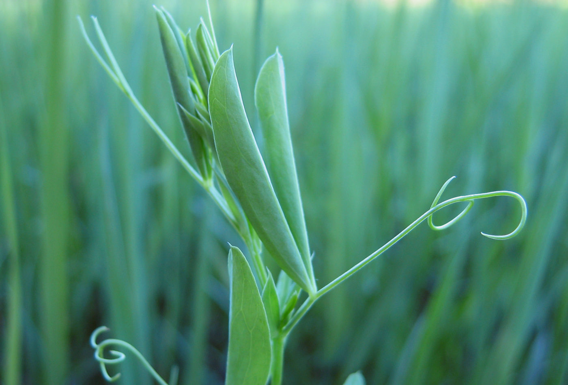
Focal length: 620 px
Need the pair of leaves at (254,167)'s length.
A. 0.04 m
B. 0.06 m
=> A
Give an estimate of the distance between the pair of leaves at (254,167) and the tendril loop at (468,207).
A. 0.04 m
B. 0.02 m
=> A
Guess how far the tendril loop at (468,207) is from the lens.
A. 0.10 m
B. 0.20 m
C. 0.37 m
D. 0.05 m
=> A
